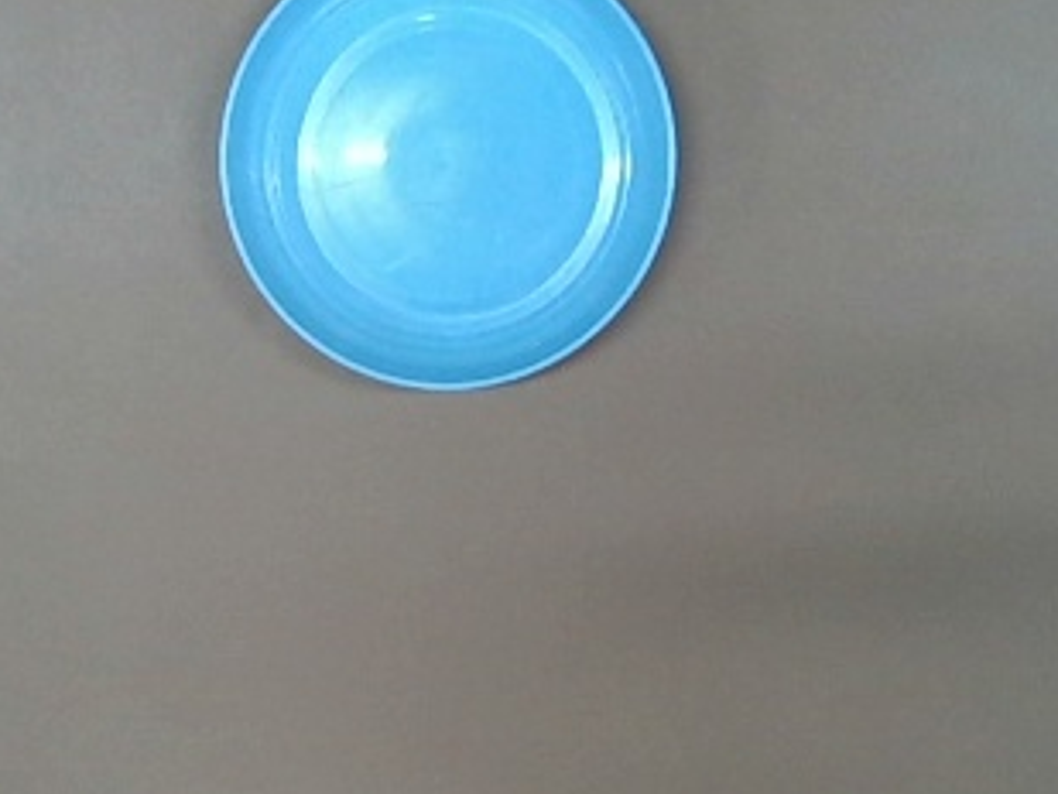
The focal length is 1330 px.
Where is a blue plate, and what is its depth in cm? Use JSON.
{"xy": [450, 114], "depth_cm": 59.6}
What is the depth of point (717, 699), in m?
0.636
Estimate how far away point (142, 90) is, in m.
0.605
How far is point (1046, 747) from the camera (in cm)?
63.3
